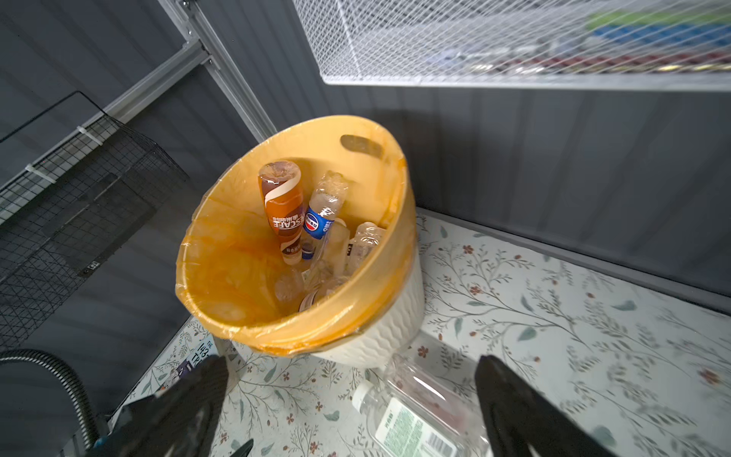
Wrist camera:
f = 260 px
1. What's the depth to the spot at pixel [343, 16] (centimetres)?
21.4 centimetres
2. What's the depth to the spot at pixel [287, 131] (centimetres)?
34.9 centimetres
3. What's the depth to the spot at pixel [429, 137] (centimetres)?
43.4 centimetres
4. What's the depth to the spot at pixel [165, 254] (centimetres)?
59.7 centimetres
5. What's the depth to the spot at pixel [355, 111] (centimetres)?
48.1 centimetres
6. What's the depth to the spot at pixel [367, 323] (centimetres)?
24.2 centimetres
